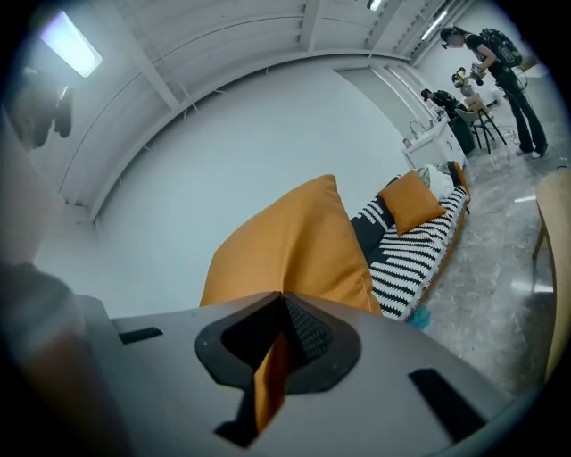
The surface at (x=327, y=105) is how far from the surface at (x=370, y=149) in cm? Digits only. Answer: 70.5
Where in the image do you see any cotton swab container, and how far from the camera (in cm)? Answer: no cotton swab container in this image
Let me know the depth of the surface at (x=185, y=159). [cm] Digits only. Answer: 110.8
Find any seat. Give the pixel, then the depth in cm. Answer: (x=409, y=258), 62.3 cm
